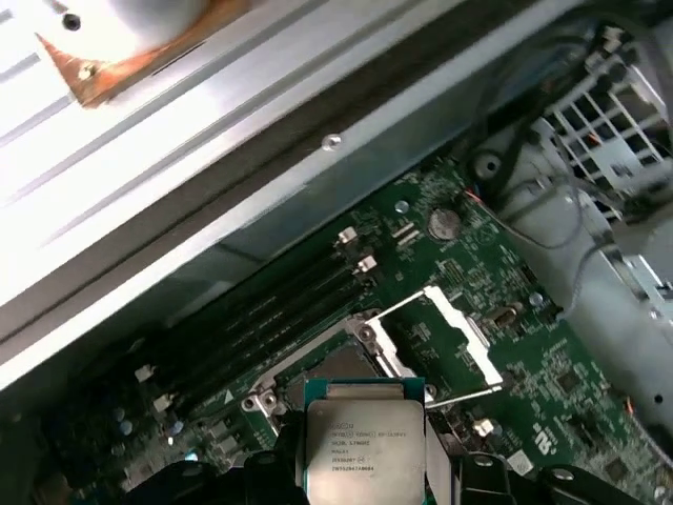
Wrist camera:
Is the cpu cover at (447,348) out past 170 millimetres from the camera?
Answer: yes
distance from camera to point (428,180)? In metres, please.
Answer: 0.265 metres
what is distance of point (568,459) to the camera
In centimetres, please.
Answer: 25.0 centimetres
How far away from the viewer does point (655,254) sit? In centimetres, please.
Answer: 17.7 centimetres
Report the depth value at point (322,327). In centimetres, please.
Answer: 25.5 centimetres
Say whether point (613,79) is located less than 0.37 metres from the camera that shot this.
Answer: yes
